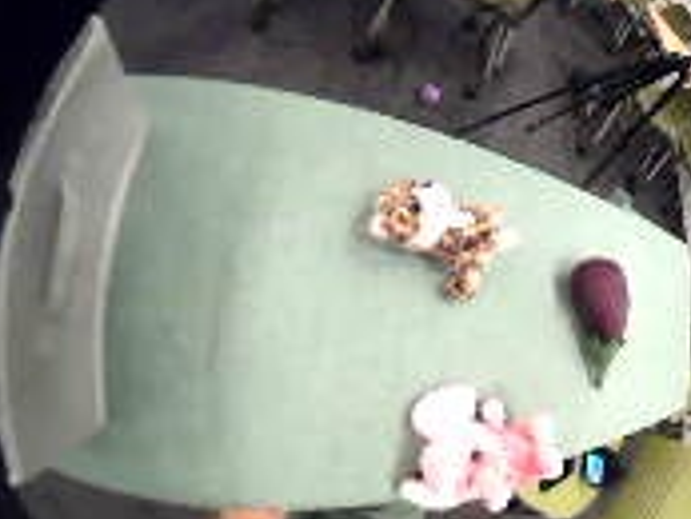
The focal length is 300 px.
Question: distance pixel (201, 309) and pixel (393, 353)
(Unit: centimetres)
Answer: 19.0

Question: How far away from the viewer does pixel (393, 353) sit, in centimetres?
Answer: 30.0

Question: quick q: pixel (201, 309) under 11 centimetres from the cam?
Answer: no

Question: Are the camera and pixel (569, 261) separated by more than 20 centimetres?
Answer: yes

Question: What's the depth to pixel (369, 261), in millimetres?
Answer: 314

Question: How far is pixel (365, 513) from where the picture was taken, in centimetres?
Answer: 43.2

